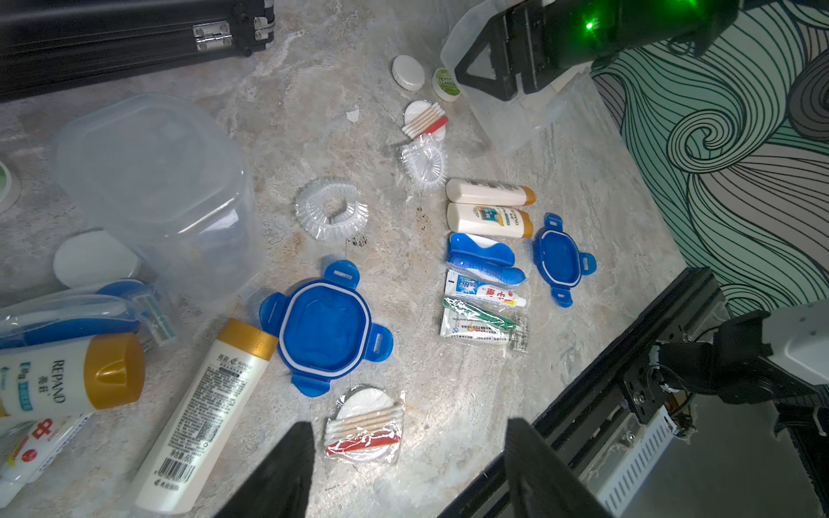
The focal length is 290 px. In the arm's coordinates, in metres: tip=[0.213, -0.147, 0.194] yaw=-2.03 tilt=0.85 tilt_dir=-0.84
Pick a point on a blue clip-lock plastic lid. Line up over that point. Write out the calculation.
Blue clip-lock plastic lid: pixel (325, 330)
Spot straight below the gripper: (327, 386)
Error right in the image ≈ -0.004 m
Error up in the image ≈ 0.046 m
Image right, in the arm's axes = (cos(yaw), sin(yaw)) = (cos(-2.03), sin(-2.03)) = (-0.443, -0.896)
Image up, in the arm's axes = (-sin(yaw), cos(yaw)) = (0.896, -0.443)
Move = error right · image right + error up · image up = -0.004 · (-0.443, -0.896) + 0.046 · (0.896, -0.443) = (0.043, -0.017) m
New position = tip + move = (0.213, -0.147) + (0.043, -0.017) = (0.256, -0.164) m
Distance to move = √(0.043² + (-0.017)²) = 0.046 m
Lined up already (within 0.02 m)? 0.046 ≥ 0.02, so no
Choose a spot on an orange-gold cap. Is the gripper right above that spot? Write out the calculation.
Orange-gold cap: pixel (248, 339)
Spot straight below the gripper: (327, 386)
Error right in the image ≈ -0.064 m
Error up in the image ≈ 0.035 m
Image right, in the arm's axes = (cos(yaw), sin(yaw)) = (cos(-2.03), sin(-2.03)) = (-0.443, -0.896)
Image up, in the arm's axes = (-sin(yaw), cos(yaw)) = (0.896, -0.443)
Move = error right · image right + error up · image up = -0.064 · (-0.443, -0.896) + 0.035 · (0.896, -0.443) = (0.060, 0.042) m
New position = tip + move = (0.213, -0.147) + (0.060, 0.042) = (0.273, -0.105) m
Distance to move = √(0.060² + 0.042²) = 0.073 m
Lined up (within 0.02 m)? 0.073 ≥ 0.02, so no
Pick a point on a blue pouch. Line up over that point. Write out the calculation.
Blue pouch: pixel (487, 255)
Spot straight below the gripper: (327, 386)
Error right in the image ≈ 0.184 m
Error up in the image ≈ 0.138 m
Image right, in the arm's axes = (cos(yaw), sin(yaw)) = (cos(-2.03), sin(-2.03)) = (-0.443, -0.896)
Image up, in the arm's axes = (-sin(yaw), cos(yaw)) = (0.896, -0.443)
Move = error right · image right + error up · image up = 0.184 · (-0.443, -0.896) + 0.138 · (0.896, -0.443) = (0.042, -0.226) m
New position = tip + move = (0.213, -0.147) + (0.042, -0.226) = (0.255, -0.373) m
Distance to move = √(0.042² + (-0.226)²) = 0.230 m
Lined up already (within 0.02 m)? 0.230 ≥ 0.02, so no
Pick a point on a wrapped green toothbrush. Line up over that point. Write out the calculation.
Wrapped green toothbrush: pixel (480, 321)
Spot straight below the gripper: (327, 386)
Error right in the image ≈ 0.174 m
Error up in the image ≈ 0.063 m
Image right, in the arm's axes = (cos(yaw), sin(yaw)) = (cos(-2.03), sin(-2.03)) = (-0.443, -0.896)
Image up, in the arm's axes = (-sin(yaw), cos(yaw)) = (0.896, -0.443)
Move = error right · image right + error up · image up = 0.174 · (-0.443, -0.896) + 0.063 · (0.896, -0.443) = (-0.021, -0.184) m
New position = tip + move = (0.213, -0.147) + (-0.021, -0.184) = (0.192, -0.331) m
Distance to move = √((-0.021)² + (-0.184)²) = 0.185 m
Lined up already (within 0.02 m)? 0.185 ≥ 0.02, so no
